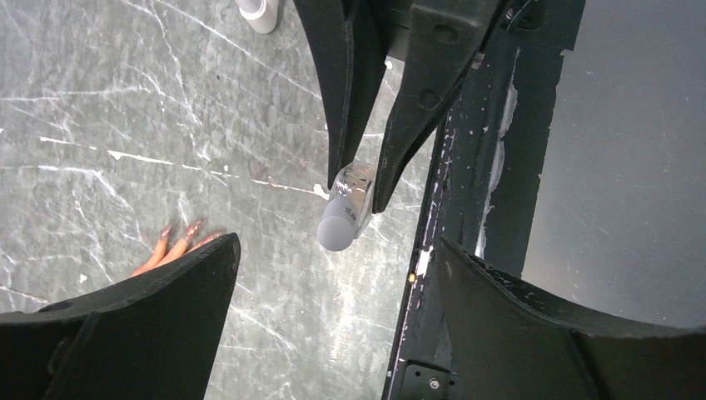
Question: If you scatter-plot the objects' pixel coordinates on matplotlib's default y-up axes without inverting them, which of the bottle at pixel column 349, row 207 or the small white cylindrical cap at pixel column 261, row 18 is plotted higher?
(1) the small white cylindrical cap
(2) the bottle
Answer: (2) the bottle

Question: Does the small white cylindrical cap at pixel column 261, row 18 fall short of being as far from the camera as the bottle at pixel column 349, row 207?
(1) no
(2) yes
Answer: (1) no

